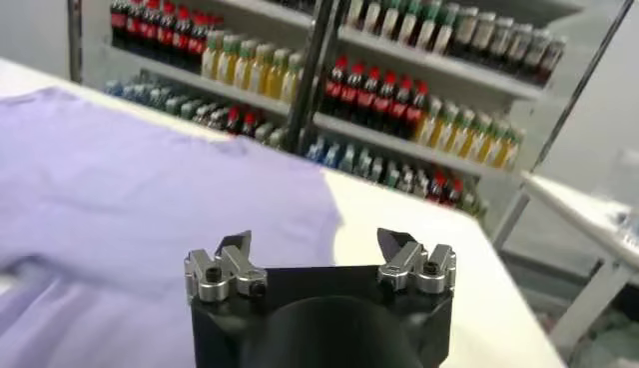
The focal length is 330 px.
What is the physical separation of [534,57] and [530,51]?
26mm

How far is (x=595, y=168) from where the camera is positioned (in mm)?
1773

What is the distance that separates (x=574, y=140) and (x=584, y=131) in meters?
0.068

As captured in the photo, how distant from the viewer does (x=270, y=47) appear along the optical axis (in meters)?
1.324

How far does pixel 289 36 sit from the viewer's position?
1373mm

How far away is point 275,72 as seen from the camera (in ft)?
4.241

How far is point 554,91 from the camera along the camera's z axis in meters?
1.301

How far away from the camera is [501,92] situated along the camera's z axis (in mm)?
1325

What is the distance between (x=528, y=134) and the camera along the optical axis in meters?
1.375

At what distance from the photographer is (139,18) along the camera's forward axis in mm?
1305

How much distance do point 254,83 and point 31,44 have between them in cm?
184.0

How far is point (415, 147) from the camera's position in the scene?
4.080ft

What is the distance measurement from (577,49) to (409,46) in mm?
635

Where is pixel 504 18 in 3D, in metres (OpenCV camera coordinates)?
(0.703, -0.645, 1.254)

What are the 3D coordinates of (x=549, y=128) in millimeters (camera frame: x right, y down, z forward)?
(893, -224, 1278)

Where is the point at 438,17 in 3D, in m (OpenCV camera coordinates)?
(0.417, -0.603, 1.169)

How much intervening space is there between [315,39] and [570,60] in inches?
38.98

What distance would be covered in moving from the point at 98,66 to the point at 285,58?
0.892 m
